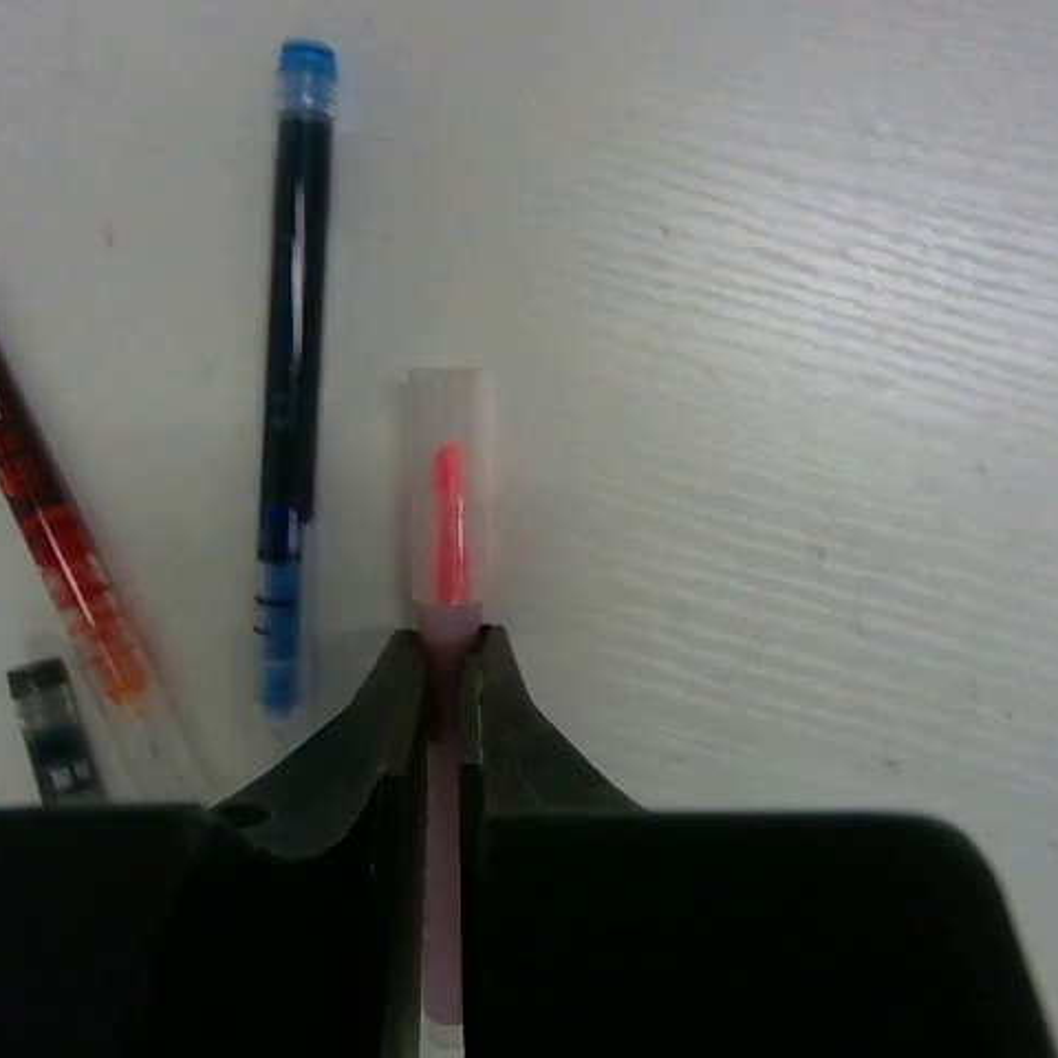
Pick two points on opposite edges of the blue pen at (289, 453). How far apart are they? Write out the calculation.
Real size ~ 11.4 cm
Edges: (277, 717), (309, 41)
Size in pixels = sqrt((309 - 277)**2 + (717 - 41)**2) = 677 px
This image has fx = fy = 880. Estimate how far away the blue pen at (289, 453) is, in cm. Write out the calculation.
Distance from the camera = focal length * real size / size in pixels = 880 * 11.4 / 677 = 14.8 cm
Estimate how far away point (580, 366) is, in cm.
14.7
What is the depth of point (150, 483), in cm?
15.6
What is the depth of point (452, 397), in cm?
14.9
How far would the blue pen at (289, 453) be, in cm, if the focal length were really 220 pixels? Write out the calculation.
Distance from the camera = focal length * real size / size in pixels = 220 * 11.4 / 677 = 3.7 cm
